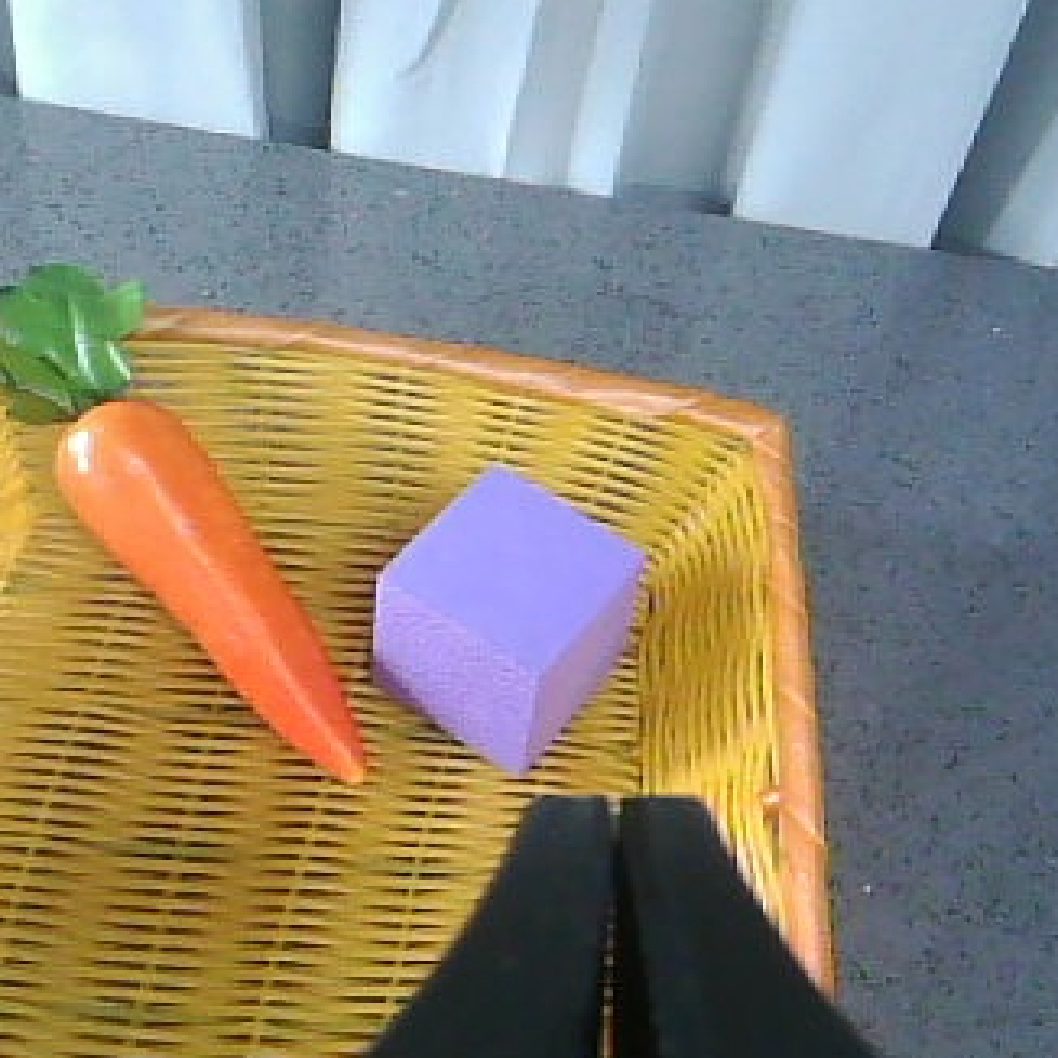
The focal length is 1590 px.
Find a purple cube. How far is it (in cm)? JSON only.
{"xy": [511, 595], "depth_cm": 47.8}
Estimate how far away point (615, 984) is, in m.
0.097
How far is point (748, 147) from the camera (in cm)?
70.6
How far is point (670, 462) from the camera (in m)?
0.557
